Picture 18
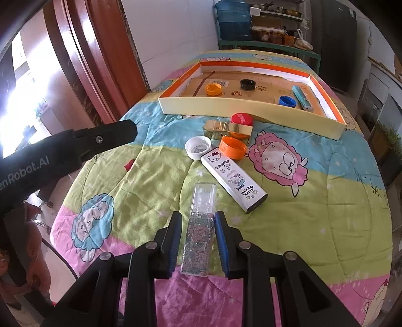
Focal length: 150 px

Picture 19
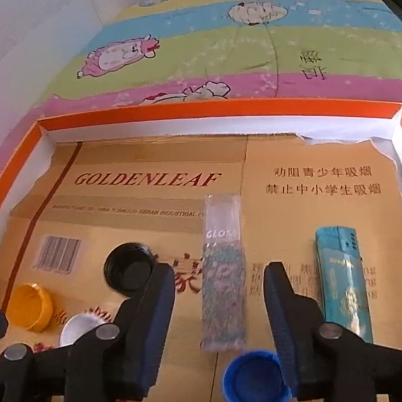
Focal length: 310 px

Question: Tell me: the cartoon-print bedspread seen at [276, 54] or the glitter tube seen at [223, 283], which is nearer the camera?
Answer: glitter tube

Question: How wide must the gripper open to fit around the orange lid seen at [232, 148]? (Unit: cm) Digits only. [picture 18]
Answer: 2.9

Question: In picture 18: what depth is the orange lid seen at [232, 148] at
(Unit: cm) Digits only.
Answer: 15.3

